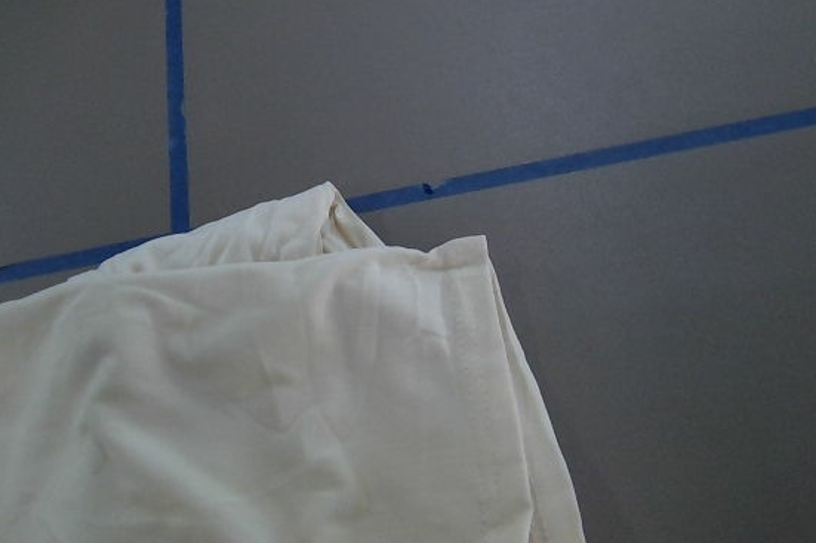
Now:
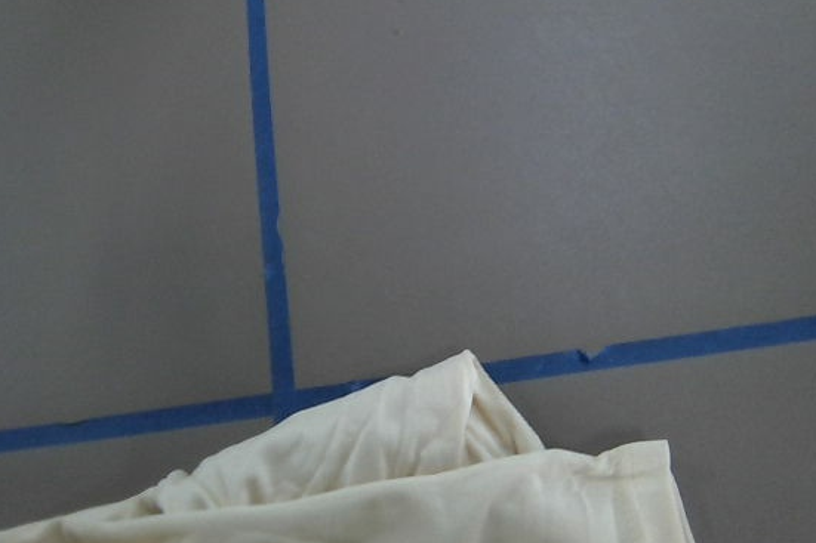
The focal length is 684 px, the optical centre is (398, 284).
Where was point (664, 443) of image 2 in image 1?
[482, 237]
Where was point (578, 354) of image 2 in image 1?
[424, 187]
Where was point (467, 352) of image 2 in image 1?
[328, 183]
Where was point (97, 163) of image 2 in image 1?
[36, 72]
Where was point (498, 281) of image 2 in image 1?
[361, 138]
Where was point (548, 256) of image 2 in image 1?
[403, 118]
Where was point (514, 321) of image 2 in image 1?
[372, 166]
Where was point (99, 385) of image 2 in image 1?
[25, 232]
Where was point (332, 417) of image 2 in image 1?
[210, 228]
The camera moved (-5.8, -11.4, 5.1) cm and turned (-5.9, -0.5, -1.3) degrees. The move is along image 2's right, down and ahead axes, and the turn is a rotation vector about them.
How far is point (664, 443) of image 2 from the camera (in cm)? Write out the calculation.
In image 1: (482, 237)
Lens distortion: small
With the camera's turn undone = (482, 237) rotated by (5.9, 0.5, 1.3) degrees = (491, 167)
Disparity in y = 167 − 443 = -276 px
Pixels from centre = 167 − 284 = -117 px
Depth = (focal length × move down − pixels from centre × move ahead) / disparity = (684 × (-11.4) − (-117) × 5.1) / (-276) = (-7797.6 − (-596.7)) / (-276) = -7200.9 / (-276) = 26.1 cm
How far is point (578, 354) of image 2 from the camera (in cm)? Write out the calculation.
In image 1: (424, 187)
Lens distortion: small
With the camera's turn undone = (424, 187) rotated by (5.9, 0.5, 1.3) degrees = (434, 114)
Disparity in y = 114 − 354 = -240 px
Pixels from centre = 114 − 284 = -170 px
Depth = (focal length × move down − pixels from centre × move ahead) / disparity = (684 × (-11.4) − (-170) × 5.1) / (-240) = (-7797.6 − (-867)) / (-240) = -6930.6 / (-240) = 28.9 cm
